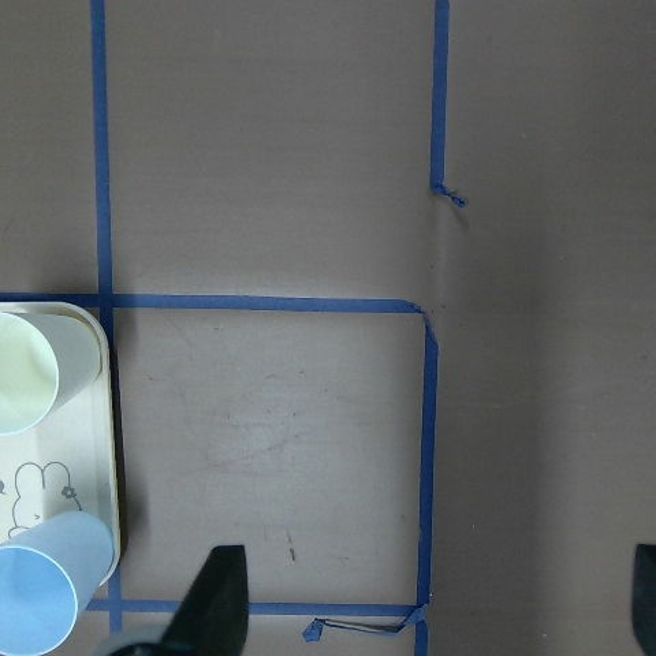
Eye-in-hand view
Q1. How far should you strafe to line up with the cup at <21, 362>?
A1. I need to move sideways to line up with the cup at <21, 362>, and the move is 29.6 cm to the left.

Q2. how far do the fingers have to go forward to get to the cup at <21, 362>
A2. The approach depth from the fingertips to the cup at <21, 362> is about 31.2 cm.

